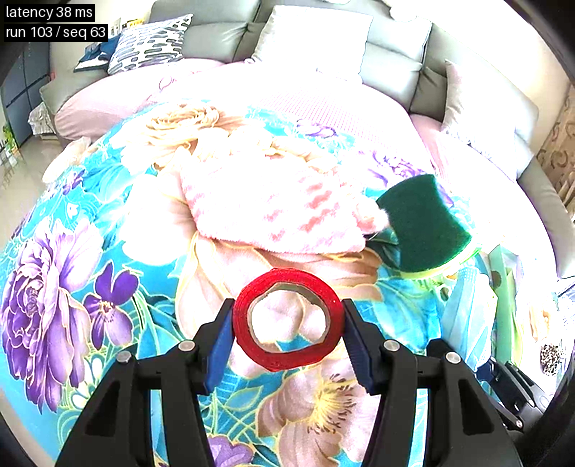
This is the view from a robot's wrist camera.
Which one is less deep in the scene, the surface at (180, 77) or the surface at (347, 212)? surface at (347, 212)
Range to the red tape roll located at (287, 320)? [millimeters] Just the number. 160
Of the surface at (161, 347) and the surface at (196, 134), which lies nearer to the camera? surface at (161, 347)
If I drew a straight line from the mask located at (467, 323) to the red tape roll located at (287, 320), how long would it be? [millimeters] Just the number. 138
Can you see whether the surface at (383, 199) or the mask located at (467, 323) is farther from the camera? surface at (383, 199)
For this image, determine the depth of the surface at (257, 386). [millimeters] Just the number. 130
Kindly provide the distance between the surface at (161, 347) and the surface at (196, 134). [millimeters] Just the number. 264
